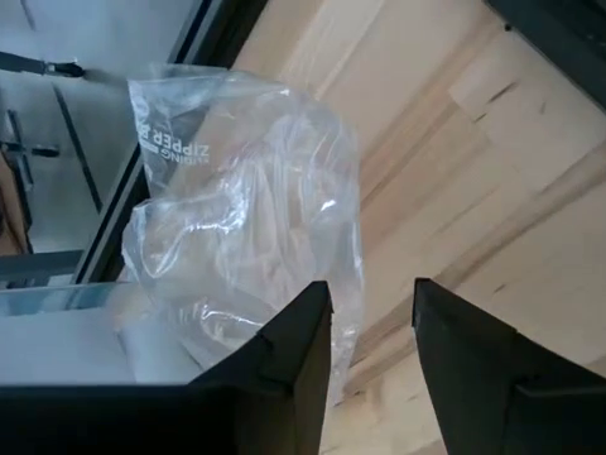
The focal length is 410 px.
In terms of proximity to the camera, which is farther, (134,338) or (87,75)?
(87,75)

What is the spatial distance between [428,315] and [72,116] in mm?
2520

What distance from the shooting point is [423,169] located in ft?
0.433

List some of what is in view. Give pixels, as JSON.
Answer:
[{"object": "clear zipper bag", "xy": [253, 215]}]

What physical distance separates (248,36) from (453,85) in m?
0.105

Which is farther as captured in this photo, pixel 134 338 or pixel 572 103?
pixel 134 338

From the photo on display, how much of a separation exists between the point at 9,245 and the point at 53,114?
3.509 ft

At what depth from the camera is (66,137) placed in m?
2.275

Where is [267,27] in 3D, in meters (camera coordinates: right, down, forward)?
(-0.015, -0.087, 0.179)

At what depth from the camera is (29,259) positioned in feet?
4.667

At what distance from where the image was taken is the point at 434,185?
0.130 meters

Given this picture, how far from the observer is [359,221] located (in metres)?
0.151

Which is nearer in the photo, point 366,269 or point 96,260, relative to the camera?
point 366,269

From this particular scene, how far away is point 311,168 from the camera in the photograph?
16.2 centimetres

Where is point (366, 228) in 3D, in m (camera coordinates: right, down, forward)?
(0.024, 0.000, 0.149)

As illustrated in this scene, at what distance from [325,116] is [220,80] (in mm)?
62

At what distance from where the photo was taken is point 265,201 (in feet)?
0.583

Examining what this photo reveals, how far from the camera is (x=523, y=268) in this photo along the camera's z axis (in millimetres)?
112
